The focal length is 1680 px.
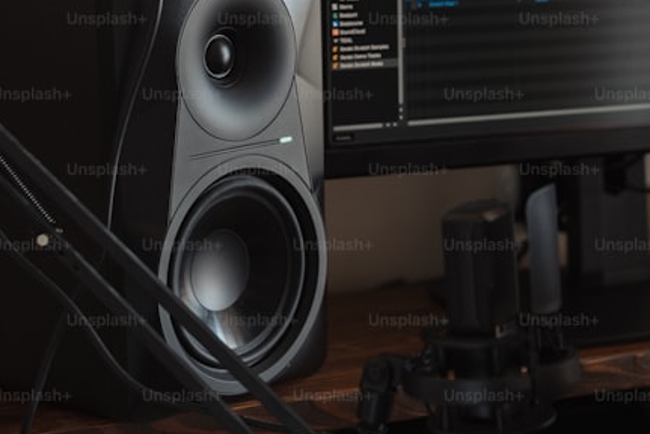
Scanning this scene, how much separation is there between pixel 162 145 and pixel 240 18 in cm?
12

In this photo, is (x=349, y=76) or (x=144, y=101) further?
(x=349, y=76)

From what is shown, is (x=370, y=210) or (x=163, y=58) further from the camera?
(x=370, y=210)

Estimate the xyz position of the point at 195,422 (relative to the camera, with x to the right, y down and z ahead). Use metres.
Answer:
(-0.10, 0.16, 1.32)

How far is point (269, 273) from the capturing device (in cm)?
136

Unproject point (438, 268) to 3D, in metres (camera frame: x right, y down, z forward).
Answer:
(0.12, 0.06, 1.83)

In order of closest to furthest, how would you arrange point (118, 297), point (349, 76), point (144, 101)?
1. point (118, 297)
2. point (144, 101)
3. point (349, 76)

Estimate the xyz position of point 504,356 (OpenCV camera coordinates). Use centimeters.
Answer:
(11, 9, 104)

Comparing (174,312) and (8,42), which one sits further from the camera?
(8,42)

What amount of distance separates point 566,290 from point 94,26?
66cm

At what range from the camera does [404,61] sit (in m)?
1.55

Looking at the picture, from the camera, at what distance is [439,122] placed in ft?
5.14

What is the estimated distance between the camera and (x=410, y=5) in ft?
5.07

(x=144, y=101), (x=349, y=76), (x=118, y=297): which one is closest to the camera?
(x=118, y=297)

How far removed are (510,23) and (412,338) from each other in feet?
1.02

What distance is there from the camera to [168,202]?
126cm

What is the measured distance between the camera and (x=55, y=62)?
1.27 metres

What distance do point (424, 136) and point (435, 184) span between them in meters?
0.25

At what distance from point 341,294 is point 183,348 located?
496mm

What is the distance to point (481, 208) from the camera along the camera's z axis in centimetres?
106

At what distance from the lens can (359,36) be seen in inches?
60.3

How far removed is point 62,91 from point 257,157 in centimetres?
16

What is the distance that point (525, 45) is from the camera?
1587 millimetres
